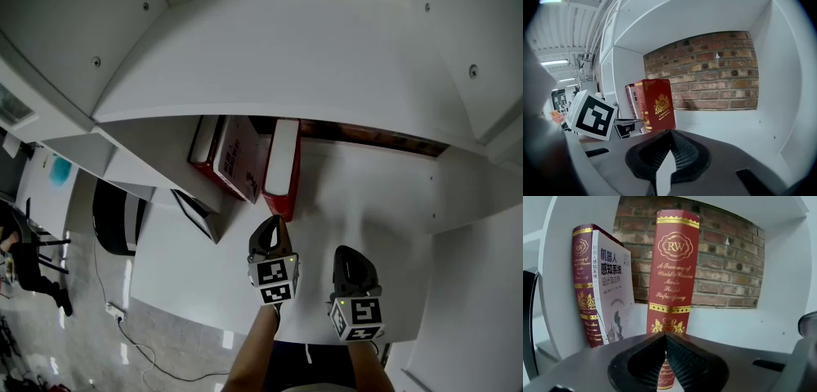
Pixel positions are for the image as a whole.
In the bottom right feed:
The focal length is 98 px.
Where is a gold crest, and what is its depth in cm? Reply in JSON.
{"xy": [670, 325], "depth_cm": 11.9}
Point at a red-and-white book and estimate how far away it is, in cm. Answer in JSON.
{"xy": [601, 287], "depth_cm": 14.6}
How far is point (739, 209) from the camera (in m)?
0.286
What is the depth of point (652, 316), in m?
0.118
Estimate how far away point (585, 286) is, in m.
0.144
